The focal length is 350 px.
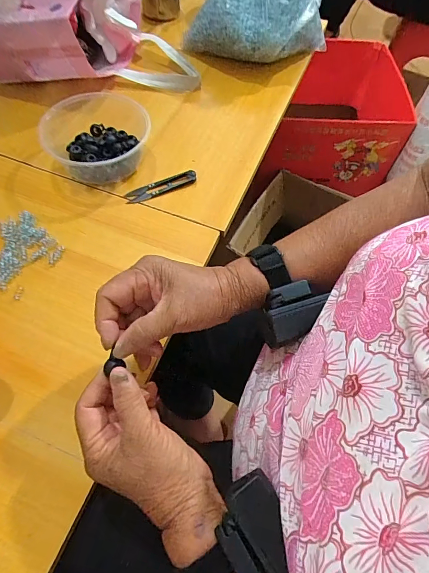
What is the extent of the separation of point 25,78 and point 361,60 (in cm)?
94.4

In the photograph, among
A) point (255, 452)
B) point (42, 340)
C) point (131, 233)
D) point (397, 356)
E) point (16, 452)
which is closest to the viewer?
point (397, 356)

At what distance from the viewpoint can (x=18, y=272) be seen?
1.368ft

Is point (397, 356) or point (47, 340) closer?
point (397, 356)

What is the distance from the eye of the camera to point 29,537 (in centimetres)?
30.0

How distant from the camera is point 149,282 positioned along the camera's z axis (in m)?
0.29

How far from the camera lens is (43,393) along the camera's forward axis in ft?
1.17

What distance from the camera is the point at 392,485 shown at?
161mm

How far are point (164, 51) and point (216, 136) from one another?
0.714 ft

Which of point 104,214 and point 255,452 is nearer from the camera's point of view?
point 255,452

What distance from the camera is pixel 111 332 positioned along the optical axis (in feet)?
0.94

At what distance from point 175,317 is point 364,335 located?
0.458 feet

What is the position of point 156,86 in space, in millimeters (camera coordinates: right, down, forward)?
(-97, -336, 593)

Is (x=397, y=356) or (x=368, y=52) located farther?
(x=368, y=52)

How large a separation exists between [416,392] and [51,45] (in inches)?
24.09

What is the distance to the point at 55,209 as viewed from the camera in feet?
1.53

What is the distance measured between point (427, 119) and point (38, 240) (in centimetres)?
84.8

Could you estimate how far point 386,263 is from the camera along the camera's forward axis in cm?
21.0

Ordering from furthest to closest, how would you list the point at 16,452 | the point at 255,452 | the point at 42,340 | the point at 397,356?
1. the point at 42,340
2. the point at 16,452
3. the point at 255,452
4. the point at 397,356

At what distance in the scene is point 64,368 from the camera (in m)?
0.37

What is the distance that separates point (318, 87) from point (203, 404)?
106.0 centimetres

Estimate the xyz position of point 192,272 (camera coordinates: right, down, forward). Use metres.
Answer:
(-0.018, -0.012, 0.296)

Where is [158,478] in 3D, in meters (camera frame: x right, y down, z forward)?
(-0.040, 0.135, 0.248)
